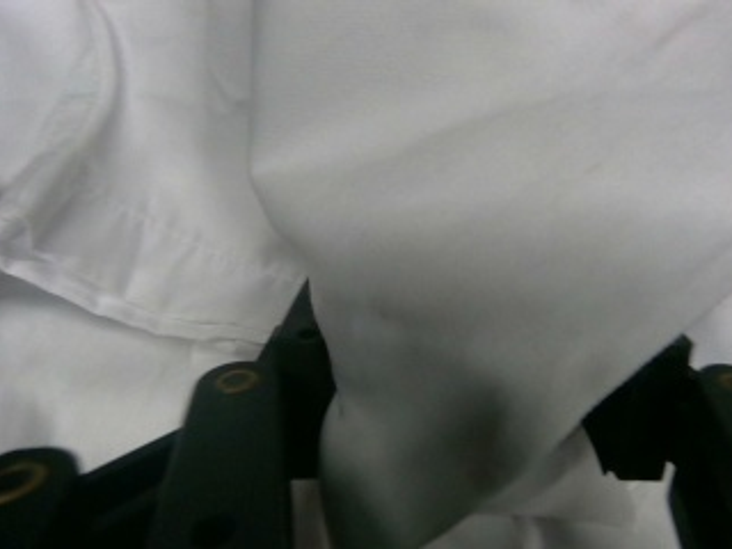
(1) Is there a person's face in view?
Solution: No, there is no face in view.
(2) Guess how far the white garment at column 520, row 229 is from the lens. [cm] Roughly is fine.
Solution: 7 centimeters.
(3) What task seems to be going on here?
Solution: The gripper seems to be picking up or handling white cloth.
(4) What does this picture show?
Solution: It shows a close-up of a black gripper with white fabric bunched between its jaws and more white fabric around it.
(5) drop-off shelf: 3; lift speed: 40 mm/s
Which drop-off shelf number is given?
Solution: The drop-off shelf is number 3.
